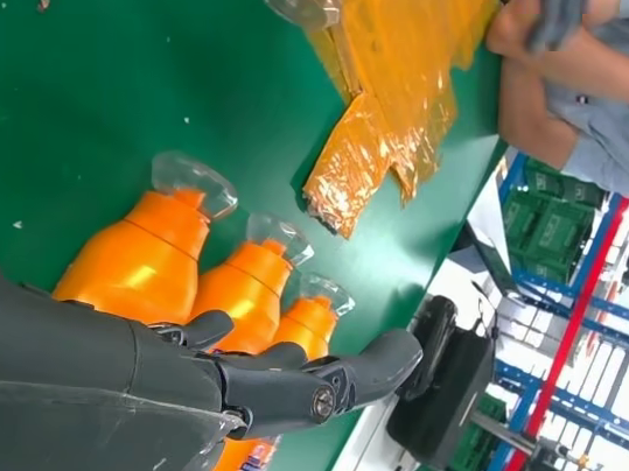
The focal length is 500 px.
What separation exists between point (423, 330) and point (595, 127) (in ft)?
1.371

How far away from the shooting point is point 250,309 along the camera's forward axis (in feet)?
1.290

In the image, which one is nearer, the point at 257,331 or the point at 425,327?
the point at 257,331

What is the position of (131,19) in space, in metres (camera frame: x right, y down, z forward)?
(-0.113, -0.134, 0.301)

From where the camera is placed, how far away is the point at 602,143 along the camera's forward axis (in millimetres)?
808

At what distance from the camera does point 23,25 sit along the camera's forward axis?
255mm

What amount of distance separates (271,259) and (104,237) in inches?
5.64

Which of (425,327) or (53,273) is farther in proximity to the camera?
(425,327)

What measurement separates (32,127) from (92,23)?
0.230ft

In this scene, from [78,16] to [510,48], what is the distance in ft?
2.095

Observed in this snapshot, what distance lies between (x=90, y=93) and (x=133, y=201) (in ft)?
0.261

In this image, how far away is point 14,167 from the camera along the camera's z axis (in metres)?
0.274

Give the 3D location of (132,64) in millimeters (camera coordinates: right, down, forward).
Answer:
(-116, -109, 311)

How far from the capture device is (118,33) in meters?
0.297

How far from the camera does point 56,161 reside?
0.293 m

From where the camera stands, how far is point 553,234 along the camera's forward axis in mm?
2580

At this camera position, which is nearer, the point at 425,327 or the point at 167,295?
the point at 167,295

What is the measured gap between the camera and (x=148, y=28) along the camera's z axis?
312 millimetres

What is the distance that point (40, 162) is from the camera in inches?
11.23

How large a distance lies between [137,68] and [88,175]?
7.6 cm

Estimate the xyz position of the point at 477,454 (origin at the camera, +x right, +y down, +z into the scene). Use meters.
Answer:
(0.713, 0.959, 2.247)
